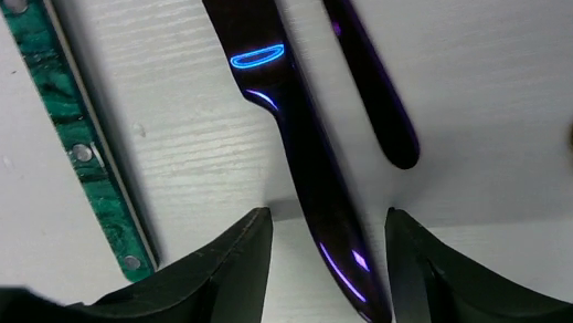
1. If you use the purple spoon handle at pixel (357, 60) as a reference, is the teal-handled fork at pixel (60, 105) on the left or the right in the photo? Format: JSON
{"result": "left"}
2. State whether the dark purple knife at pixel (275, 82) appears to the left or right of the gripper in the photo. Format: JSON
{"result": "left"}
